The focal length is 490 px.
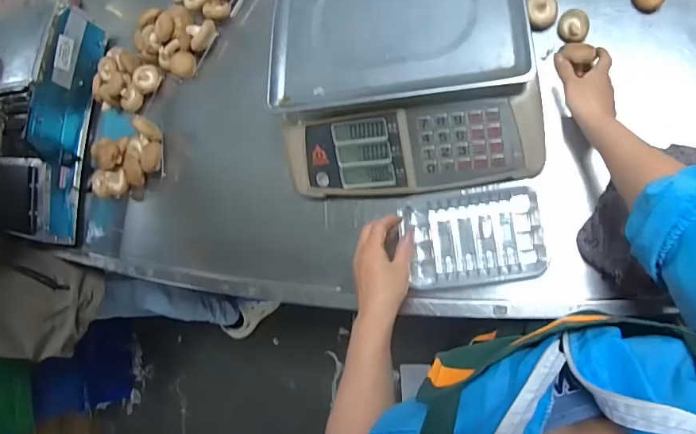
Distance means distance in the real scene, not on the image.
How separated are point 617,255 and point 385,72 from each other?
36.3cm

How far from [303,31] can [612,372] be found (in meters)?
0.563

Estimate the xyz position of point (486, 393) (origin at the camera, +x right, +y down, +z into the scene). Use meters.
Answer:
(0.083, 0.118, 0.296)

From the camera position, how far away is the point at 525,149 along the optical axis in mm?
568

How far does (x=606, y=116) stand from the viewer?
470 mm

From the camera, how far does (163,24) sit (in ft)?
2.551

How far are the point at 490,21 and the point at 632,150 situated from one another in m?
0.237

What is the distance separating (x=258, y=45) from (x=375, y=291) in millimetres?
481

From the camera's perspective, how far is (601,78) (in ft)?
1.677

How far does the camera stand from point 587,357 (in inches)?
11.05

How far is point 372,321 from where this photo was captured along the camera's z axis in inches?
20.80

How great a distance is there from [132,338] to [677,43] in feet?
6.836

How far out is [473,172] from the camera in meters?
0.598

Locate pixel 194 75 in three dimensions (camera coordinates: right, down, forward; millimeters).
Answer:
(-278, -231, 802)

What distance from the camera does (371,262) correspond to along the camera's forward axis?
0.546m

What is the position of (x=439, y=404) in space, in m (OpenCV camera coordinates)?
(0.057, 0.132, 0.318)

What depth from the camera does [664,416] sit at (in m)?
0.188

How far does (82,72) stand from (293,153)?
0.555 metres
